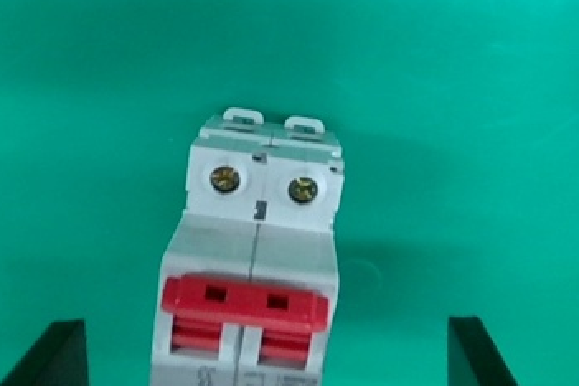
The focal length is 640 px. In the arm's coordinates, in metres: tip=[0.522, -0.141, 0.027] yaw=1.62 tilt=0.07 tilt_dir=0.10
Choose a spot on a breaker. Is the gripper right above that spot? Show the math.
Breaker: pixel (243, 302)
Where the gripper would land: (266, 332)
Error right in the picture ≈ -0.002 m
Error up in the picture ≈ 0.029 m
Picture right, in the arm's axes = (cos(yaw), sin(yaw)) = (cos(1.62), sin(1.62)) = (-0.049, 0.999)
Picture up, in the arm's axes = (-sin(yaw), cos(yaw)) = (-0.999, -0.049)
Move = error right × picture right + error up × picture up = -0.002 × (-0.049, 0.999) + 0.029 × (-0.999, -0.049) = (-0.029, -0.003) m
Goal = tip + move = (0.522, -0.141) + (-0.029, -0.003) = (0.493, -0.144) m
Distance to move = √((-0.029)² + (-0.003)²) = 0.029 m
Lined up (within 0.02 m)? 0.029 ≥ 0.02, so no
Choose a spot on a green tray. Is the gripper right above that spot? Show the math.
Green tray: pixel (520, 32)
Where the gripper would land: (266, 332)
Error right in the picture ≈ 0.073 m
Error up in the picture ≈ 0.075 m
Picture right, in the arm's axes = (cos(yaw), sin(yaw)) = (cos(1.62), sin(1.62)) = (-0.049, 0.999)
Picture up, in the arm's axes = (-sin(yaw), cos(yaw)) = (-0.999, -0.049)
Move = error right × picture right + error up × picture up = 0.073 × (-0.049, 0.999) + 0.075 × (-0.999, -0.049) = (-0.079, 0.069) m
Goal = tip + move = (0.522, -0.141) + (-0.079, 0.069) = (0.443, -0.072) m
Distance to move = √((-0.079)² + 0.069²) = 0.105 m
Lined up (within 0.02 m)? 0.105 ≥ 0.02, so no
